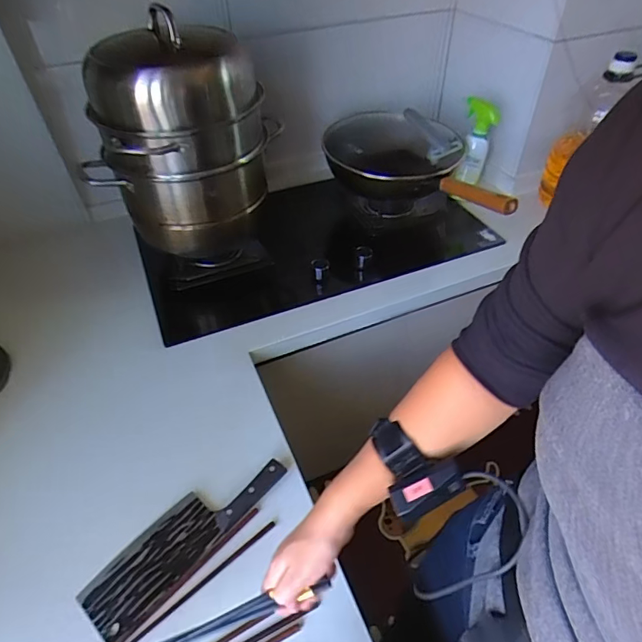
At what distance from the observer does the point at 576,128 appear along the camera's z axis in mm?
1087

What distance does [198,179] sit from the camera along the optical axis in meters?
0.838

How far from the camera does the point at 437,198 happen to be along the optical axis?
115.6 centimetres

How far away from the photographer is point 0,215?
1.123 meters

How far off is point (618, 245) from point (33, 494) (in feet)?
3.033

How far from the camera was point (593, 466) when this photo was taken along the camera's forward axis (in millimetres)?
224

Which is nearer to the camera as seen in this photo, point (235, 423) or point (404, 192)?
point (235, 423)

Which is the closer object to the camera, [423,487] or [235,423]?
[423,487]

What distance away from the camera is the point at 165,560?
60.0cm

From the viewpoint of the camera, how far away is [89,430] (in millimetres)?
856

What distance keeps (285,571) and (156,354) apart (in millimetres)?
527

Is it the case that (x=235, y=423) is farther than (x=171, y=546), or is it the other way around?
(x=235, y=423)

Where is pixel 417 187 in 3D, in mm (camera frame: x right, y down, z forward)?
(206, -285, 997)

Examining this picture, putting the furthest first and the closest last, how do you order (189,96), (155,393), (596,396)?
1. (155,393)
2. (189,96)
3. (596,396)

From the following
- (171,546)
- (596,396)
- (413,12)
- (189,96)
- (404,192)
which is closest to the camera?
(596,396)

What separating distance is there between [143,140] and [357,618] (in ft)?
2.555

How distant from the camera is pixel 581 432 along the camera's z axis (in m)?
0.234

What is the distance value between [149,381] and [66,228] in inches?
23.88

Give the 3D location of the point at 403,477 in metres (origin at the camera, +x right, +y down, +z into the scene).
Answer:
(0.080, 0.152, 0.453)

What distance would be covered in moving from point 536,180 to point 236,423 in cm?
96.7

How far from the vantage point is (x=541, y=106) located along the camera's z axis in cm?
108.2

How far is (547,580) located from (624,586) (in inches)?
4.94

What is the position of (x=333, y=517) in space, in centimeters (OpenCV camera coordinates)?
(1.2, 19.4, 45.9)
